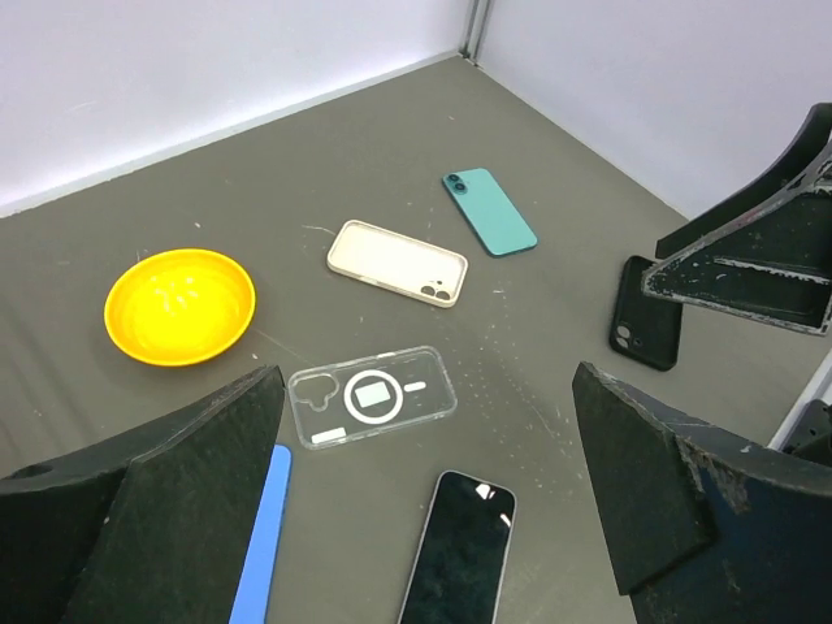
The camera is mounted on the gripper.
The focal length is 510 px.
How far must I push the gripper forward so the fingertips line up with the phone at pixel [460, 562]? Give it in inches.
1.1 inches
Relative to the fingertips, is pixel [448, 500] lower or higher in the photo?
Lower
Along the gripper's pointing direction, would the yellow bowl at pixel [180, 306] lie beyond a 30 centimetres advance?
No
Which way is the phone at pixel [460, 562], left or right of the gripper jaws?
Right
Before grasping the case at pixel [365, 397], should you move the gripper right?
No
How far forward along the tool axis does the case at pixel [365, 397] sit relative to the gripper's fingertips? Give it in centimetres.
17.0 centimetres
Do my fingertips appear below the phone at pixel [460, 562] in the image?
No
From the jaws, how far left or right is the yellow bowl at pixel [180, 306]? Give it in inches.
Left by 9.3 inches
